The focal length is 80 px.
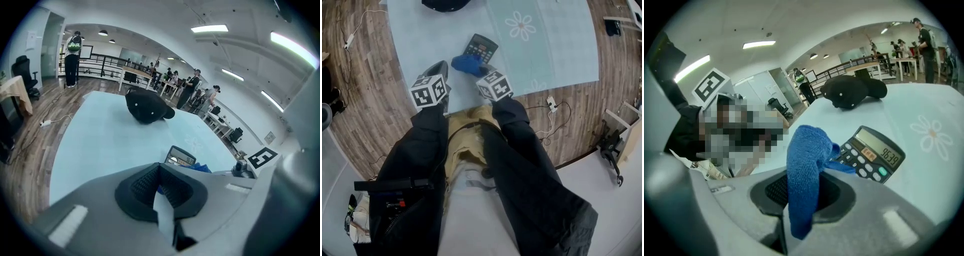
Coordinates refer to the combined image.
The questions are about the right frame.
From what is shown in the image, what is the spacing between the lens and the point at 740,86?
2.126m

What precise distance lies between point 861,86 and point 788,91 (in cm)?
458.1

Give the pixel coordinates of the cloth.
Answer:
(807, 170)

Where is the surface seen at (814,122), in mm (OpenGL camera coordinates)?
(46, 33, -359)

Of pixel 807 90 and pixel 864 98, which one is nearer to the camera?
pixel 864 98

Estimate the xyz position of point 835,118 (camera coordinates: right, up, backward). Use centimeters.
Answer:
(12.6, 4.3, -29.7)

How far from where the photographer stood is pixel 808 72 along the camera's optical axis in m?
2.640

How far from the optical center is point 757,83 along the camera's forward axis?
256.0cm

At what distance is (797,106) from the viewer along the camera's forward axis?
421.7 centimetres

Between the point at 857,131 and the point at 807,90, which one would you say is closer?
the point at 857,131

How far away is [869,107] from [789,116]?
131.28 inches

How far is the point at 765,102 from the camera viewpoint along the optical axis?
112.71 inches

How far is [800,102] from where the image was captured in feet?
14.743

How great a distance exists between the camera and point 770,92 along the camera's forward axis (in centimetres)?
298.4

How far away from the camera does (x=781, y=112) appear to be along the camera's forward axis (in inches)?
116.69

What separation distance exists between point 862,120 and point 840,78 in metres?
0.163

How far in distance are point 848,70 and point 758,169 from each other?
280.6 cm
